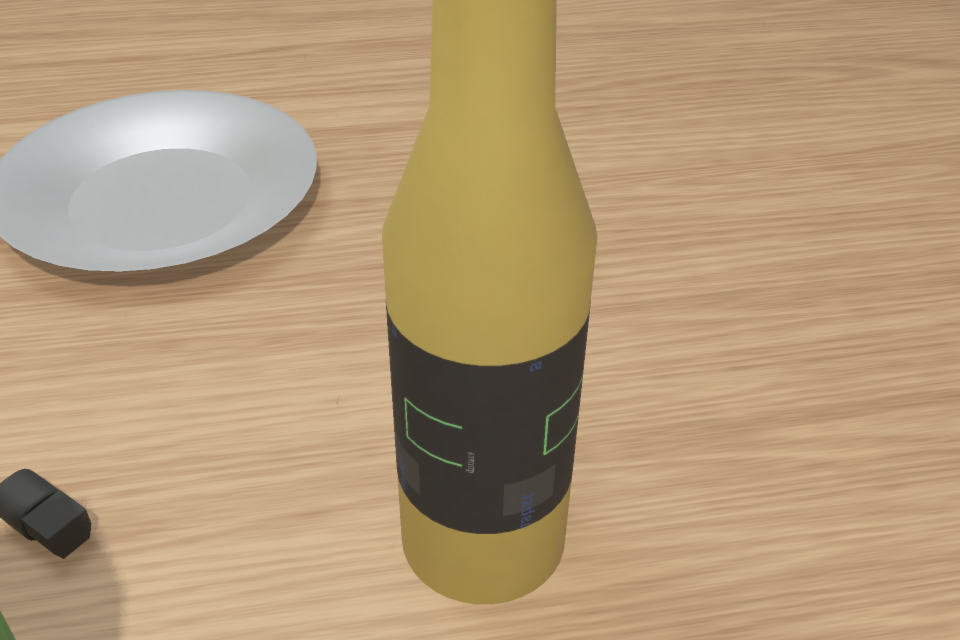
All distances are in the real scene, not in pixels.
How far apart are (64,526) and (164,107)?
287mm

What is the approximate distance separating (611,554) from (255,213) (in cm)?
25.0

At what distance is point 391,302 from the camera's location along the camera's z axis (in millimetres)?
291

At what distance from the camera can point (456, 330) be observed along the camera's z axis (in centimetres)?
27.6

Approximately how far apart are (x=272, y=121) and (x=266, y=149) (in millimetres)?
19

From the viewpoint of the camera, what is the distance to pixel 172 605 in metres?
0.358

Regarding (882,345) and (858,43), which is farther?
(858,43)

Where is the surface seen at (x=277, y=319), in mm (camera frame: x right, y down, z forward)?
(-91, 0, 469)

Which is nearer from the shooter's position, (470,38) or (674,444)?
(470,38)

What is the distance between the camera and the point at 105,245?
0.501 metres

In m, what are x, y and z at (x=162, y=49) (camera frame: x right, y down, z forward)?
(-0.202, -0.172, 0.660)

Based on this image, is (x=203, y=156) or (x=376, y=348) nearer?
(x=376, y=348)

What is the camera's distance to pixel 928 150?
1.903ft

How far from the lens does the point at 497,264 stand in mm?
264

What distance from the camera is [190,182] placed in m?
0.542

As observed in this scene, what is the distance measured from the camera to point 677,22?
0.696 metres

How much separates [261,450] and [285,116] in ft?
0.729
